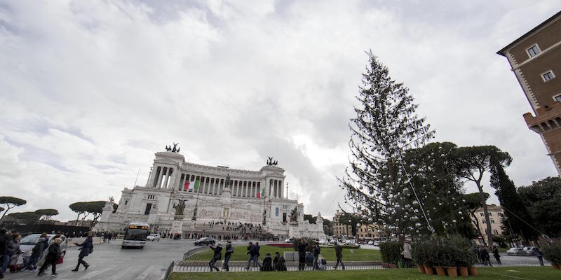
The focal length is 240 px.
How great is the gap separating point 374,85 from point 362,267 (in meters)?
12.7

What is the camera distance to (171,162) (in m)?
76.5

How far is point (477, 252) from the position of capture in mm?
19203

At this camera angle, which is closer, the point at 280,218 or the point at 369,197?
the point at 369,197

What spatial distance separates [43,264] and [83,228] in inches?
1613

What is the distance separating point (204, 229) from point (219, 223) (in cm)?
557

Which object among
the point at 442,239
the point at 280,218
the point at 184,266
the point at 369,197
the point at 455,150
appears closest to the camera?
the point at 442,239

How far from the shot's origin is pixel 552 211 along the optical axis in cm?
3155

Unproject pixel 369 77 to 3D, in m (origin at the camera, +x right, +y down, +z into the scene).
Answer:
(6.94, -4.91, 18.50)

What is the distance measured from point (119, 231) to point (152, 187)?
2023 cm

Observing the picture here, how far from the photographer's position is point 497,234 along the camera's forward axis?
6562cm

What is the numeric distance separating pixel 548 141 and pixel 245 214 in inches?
2089

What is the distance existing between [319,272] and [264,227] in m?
43.5

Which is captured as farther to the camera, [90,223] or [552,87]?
[90,223]

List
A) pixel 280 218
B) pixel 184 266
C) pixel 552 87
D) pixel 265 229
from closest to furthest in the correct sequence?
pixel 184 266, pixel 552 87, pixel 265 229, pixel 280 218

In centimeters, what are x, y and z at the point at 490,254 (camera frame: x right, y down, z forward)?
(2624, 1433, 2956)

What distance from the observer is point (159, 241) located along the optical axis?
31391 millimetres

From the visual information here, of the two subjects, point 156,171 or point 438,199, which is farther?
point 156,171

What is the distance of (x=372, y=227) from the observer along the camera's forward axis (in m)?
15.3

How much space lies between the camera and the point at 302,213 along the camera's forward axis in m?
72.3

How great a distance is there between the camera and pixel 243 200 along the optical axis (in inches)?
2975

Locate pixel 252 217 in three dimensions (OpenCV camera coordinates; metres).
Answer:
(-7.12, 19.44, 59.34)

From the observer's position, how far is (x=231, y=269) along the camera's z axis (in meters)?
13.1
